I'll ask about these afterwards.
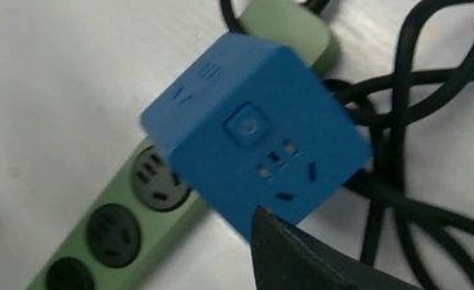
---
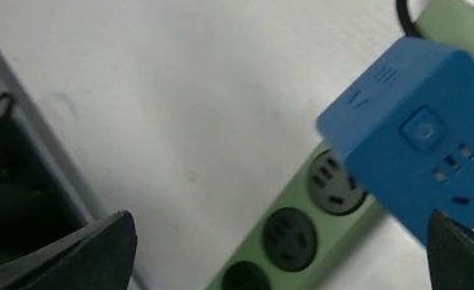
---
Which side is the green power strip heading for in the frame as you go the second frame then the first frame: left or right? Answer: left
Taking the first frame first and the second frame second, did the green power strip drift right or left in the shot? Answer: right
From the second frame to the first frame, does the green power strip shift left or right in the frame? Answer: left
